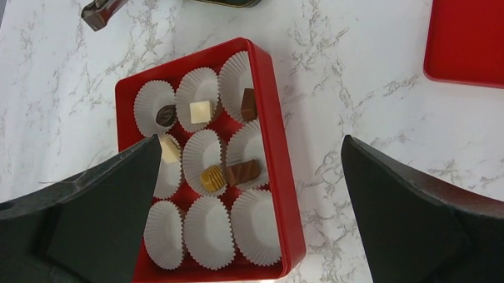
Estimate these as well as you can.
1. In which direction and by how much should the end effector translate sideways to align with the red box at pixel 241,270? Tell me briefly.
Probably 11mm left.
